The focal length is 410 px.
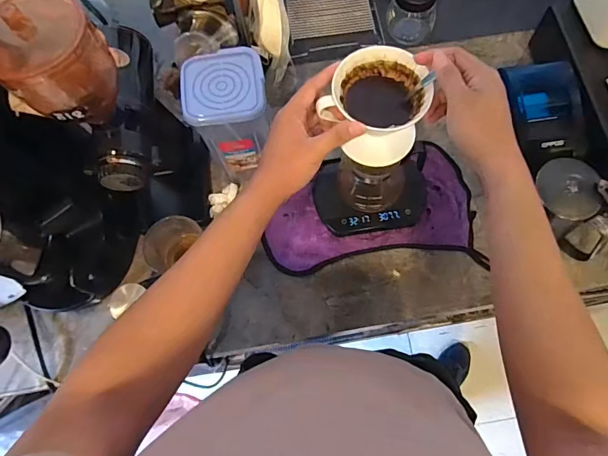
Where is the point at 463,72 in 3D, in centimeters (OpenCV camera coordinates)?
(16.6, -16.1, 41.2)

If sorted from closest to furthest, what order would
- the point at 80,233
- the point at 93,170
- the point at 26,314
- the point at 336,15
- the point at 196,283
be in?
the point at 196,283
the point at 93,170
the point at 80,233
the point at 26,314
the point at 336,15

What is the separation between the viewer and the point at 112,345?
0.345 metres

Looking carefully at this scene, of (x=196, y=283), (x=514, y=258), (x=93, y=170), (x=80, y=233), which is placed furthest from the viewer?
(x=80, y=233)

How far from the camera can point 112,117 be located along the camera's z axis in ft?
1.667

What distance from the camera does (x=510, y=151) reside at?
1.239ft

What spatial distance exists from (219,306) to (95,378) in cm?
12.2

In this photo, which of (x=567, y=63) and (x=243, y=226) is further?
(x=567, y=63)

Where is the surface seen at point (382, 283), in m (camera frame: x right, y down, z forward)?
(0.123, 0.087, 0.622)

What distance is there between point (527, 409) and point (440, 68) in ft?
1.117

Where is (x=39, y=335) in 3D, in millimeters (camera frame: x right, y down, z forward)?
(-391, 161, 638)

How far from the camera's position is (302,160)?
1.451 ft

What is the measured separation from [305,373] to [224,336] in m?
0.259

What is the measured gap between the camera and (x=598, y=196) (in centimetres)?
50.1

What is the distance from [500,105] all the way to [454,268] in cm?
29.9

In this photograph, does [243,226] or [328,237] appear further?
[328,237]

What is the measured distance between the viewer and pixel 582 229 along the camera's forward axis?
613mm

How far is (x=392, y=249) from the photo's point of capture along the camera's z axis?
64.1 centimetres

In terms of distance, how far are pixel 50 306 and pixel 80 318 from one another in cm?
5.0

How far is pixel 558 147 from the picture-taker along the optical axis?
592mm

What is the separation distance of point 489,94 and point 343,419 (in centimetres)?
32.7

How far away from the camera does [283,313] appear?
2.044ft

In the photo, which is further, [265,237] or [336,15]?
[336,15]
